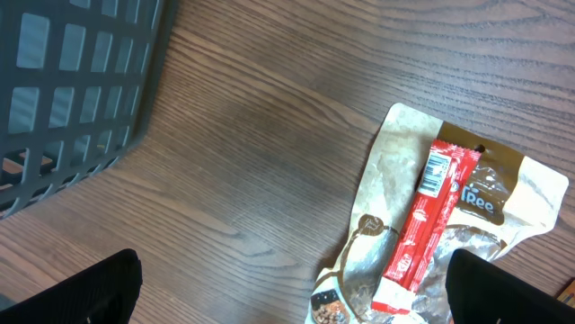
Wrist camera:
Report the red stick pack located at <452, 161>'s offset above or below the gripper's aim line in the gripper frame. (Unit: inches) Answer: Down: 0.8 in.
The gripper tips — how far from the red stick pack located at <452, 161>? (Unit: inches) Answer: About 6.9 in.
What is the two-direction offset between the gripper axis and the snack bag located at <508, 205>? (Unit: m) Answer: Right: 0.174 m / down: 0.058 m.
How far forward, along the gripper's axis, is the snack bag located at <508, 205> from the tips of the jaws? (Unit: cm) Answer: About 12.0 cm.
